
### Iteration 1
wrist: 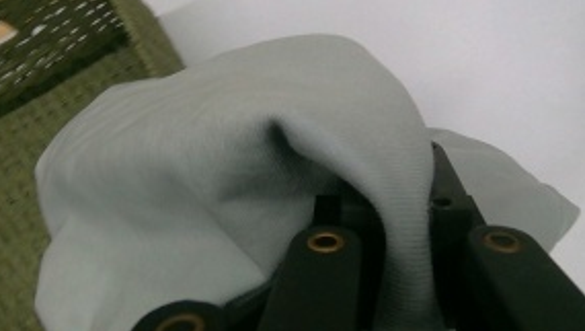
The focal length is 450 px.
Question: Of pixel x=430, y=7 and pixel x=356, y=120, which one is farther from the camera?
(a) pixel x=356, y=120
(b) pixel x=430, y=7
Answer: b


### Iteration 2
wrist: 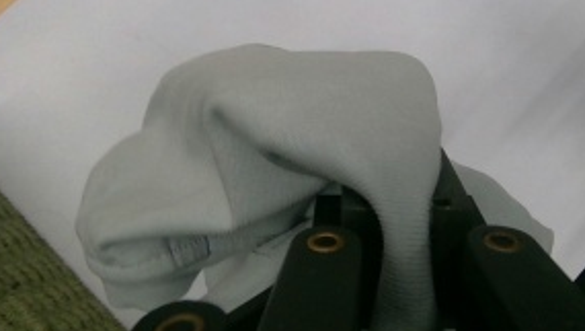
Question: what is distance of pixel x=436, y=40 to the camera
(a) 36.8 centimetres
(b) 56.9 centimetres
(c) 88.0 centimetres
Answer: a

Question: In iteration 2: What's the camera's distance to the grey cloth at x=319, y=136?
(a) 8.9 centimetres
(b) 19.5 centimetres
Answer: a

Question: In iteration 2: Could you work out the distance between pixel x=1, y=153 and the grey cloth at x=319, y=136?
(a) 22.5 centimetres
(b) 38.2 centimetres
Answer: b

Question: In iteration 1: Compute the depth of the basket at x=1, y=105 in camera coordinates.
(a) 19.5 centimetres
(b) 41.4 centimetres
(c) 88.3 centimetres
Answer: b

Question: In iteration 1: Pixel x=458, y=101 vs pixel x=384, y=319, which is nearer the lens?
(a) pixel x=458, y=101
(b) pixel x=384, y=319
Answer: b

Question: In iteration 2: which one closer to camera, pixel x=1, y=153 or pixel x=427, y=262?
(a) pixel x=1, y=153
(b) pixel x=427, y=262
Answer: b

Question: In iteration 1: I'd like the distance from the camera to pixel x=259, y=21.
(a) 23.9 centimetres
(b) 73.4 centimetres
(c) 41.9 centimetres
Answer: c

